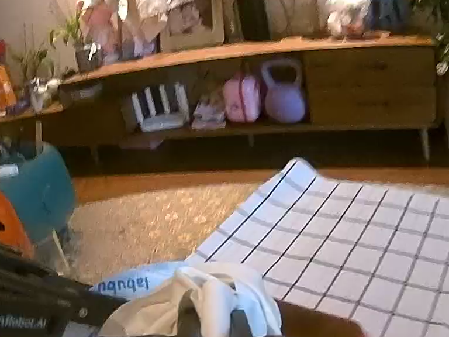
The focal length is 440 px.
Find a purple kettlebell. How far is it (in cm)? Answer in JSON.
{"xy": [285, 104], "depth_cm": 169.2}
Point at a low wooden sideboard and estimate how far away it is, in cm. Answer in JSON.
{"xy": [379, 83], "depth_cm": 150.8}
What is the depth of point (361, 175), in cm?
161.5
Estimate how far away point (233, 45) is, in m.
1.82
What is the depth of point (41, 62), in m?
2.28
